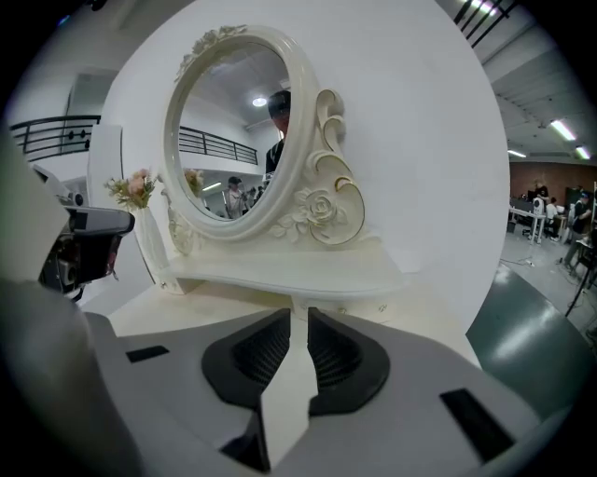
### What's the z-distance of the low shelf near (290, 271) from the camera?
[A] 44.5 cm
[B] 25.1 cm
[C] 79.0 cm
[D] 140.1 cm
B

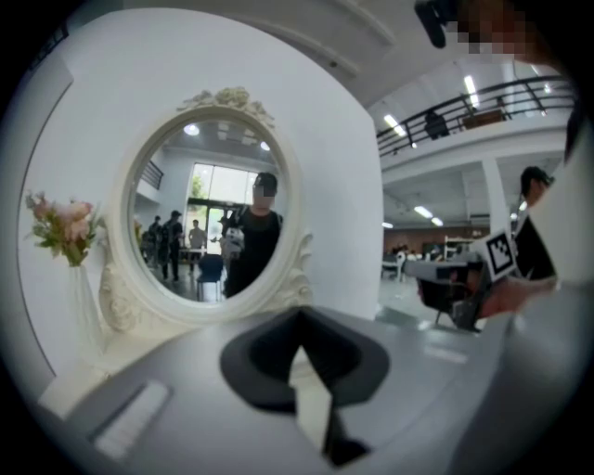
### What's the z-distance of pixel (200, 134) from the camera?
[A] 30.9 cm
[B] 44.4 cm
A

